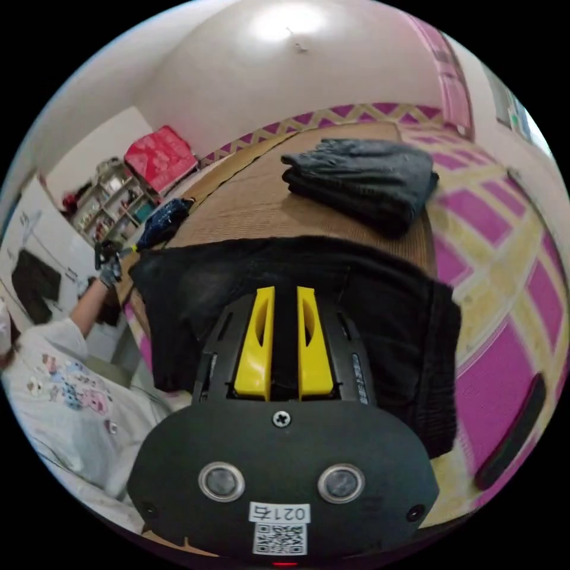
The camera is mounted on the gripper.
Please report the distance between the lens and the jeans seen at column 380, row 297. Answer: I'd say 7.3 inches.
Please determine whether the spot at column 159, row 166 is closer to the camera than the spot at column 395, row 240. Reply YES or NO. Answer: NO
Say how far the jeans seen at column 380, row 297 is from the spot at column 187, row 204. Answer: Roughly 39.9 inches in a straight line.
